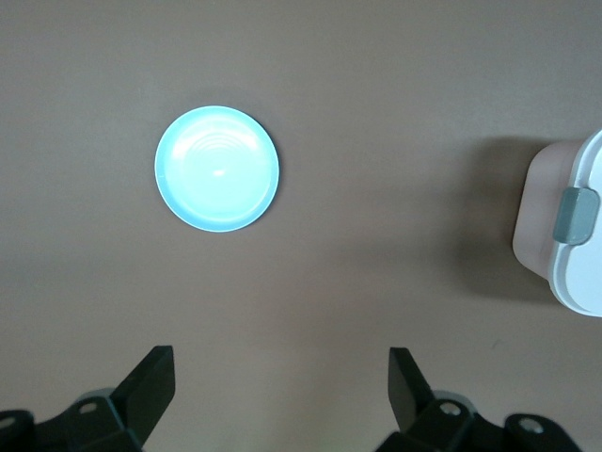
[INFO] farthest of the surface at (583, 389) and the surface at (255, 101): The surface at (583, 389).
[INFO] straight-line distance the surface at (124, 161) to the surface at (255, 101): 22.2 centimetres.
[INFO] lens-to-surface at (124, 161) distance: 55.9 centimetres.
